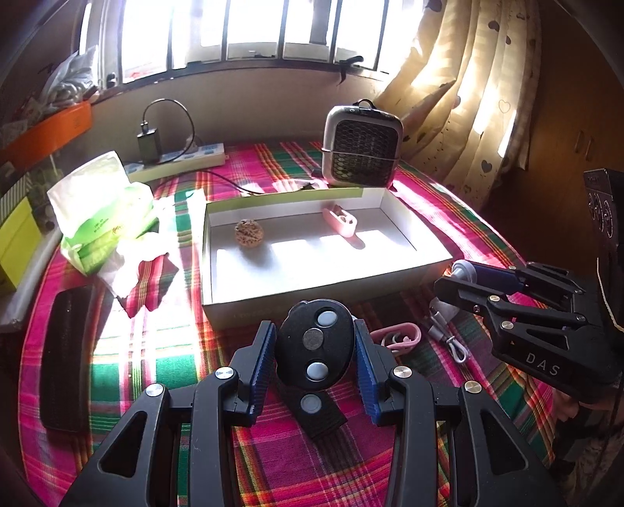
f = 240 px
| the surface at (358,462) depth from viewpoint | 12.0 cm |
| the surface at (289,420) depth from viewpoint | 14.1 cm |
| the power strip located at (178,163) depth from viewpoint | 37.4 cm |
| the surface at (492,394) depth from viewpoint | 15.1 cm |
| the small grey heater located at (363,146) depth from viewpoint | 31.5 cm |
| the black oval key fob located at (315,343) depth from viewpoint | 10.3 cm |
